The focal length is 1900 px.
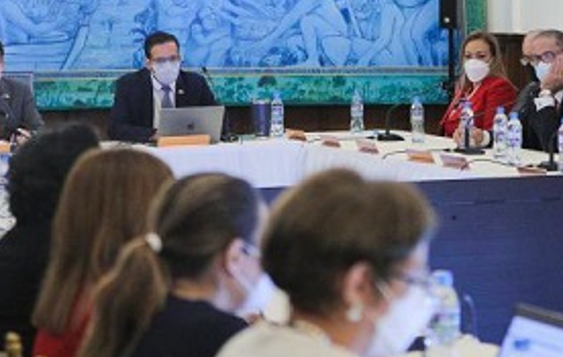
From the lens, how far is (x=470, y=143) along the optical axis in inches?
337

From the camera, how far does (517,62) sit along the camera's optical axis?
479 inches

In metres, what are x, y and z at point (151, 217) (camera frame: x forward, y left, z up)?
(3.05, 0.21, -0.06)

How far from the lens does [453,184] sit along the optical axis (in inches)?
212

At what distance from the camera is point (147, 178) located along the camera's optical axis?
335 centimetres

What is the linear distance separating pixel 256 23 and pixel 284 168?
10.3 ft

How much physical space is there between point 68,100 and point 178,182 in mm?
8785

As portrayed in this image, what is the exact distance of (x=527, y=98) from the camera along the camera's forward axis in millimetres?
8906

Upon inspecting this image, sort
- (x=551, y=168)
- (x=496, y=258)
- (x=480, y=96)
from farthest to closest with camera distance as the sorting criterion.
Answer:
(x=480, y=96) > (x=551, y=168) > (x=496, y=258)

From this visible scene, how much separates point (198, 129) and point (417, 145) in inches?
43.4

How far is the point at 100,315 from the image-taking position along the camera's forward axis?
2.95 m

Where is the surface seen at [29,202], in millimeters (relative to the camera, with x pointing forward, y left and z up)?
(4022, 526, -51)

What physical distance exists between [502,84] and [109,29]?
3.24 meters

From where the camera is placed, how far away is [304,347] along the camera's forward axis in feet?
7.84

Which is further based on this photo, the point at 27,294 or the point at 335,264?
the point at 27,294

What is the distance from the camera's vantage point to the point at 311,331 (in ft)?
7.97

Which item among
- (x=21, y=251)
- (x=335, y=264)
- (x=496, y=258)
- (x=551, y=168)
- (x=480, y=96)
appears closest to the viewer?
(x=335, y=264)

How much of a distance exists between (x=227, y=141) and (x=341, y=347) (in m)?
6.84

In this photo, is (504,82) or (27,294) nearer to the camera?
(27,294)

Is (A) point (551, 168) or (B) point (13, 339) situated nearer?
(B) point (13, 339)

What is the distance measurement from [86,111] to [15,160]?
7799 mm

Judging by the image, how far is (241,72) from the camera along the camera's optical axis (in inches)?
470

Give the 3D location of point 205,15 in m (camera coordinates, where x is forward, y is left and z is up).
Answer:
(11.89, 0.48, 1.02)
